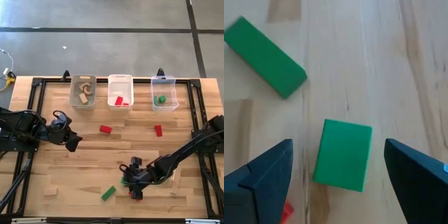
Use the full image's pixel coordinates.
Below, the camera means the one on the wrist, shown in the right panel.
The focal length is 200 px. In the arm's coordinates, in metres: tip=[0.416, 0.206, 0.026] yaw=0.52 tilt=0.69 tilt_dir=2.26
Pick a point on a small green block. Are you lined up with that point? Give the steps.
Small green block: at (343, 154)
Spot straight below the gripper: (342, 150)
Error right in the image ~ -0.001 m
Error up in the image ~ -0.003 m
Image right, in the arm's axes = (cos(yaw), sin(yaw)) = (cos(0.52), sin(0.52)) = (0.868, 0.497)
Image up, in the arm's axes = (-sin(yaw), cos(yaw)) = (-0.497, 0.868)
Move = error right * image right + error up * image up = -0.001 * (0.868, 0.497) + (-0.003) * (-0.497, 0.868) = (0.001, -0.003) m
New position = tip + move = (0.416, 0.206) + (0.001, -0.003) = (0.417, 0.203) m
Length of the move = sqrt(0.001**2 + (-0.003)**2) = 0.003 m
Lined up (within 0.02 m)? 0.003 < 0.02, so yes
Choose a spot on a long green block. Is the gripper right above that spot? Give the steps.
Long green block: at (264, 48)
Spot straight below the gripper: (342, 150)
Error right in the image ~ -0.058 m
Error up in the image ~ 0.077 m
Image right, in the arm's axes = (cos(yaw), sin(yaw)) = (cos(0.52), sin(0.52)) = (0.868, 0.497)
Image up, in the arm's axes = (-sin(yaw), cos(yaw)) = (-0.497, 0.868)
Move = error right * image right + error up * image up = -0.058 * (0.868, 0.497) + 0.077 * (-0.497, 0.868) = (-0.089, 0.038) m
New position = tip + move = (0.416, 0.206) + (-0.089, 0.038) = (0.327, 0.244) m
Length of the move = sqrt((-0.089)**2 + 0.038**2) = 0.097 m
Lined up (within 0.02 m)? 0.097 >= 0.02, so no
